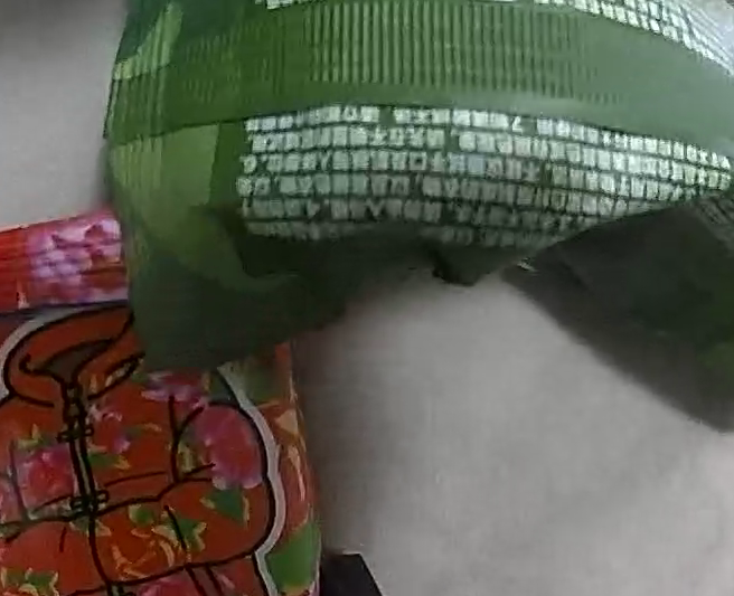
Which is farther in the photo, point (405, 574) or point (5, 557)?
point (405, 574)

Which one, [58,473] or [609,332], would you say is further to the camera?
[609,332]

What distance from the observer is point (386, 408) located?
142 mm

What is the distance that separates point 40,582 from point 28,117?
0.293 ft

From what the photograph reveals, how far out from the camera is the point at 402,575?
14.7 centimetres

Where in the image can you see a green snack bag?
[429, 104]

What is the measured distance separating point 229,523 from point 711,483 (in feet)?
0.43

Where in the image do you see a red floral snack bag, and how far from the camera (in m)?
[138, 529], 0.103 m

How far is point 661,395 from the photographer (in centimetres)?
15.6

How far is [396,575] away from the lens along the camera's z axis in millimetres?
146

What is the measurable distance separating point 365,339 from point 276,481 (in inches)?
1.58

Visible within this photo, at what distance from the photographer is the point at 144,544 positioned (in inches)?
4.07

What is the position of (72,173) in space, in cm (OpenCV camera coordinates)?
(-5.6, -2.6, 12.5)

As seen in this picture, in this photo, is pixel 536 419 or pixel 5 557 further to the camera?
pixel 536 419

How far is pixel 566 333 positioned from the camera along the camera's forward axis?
0.15 m

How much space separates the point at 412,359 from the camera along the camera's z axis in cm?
14.2

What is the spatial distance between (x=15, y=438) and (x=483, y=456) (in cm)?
9.7

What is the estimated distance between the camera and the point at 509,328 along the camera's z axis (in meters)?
0.15

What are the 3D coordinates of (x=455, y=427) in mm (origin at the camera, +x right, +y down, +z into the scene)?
(20, 27, 145)
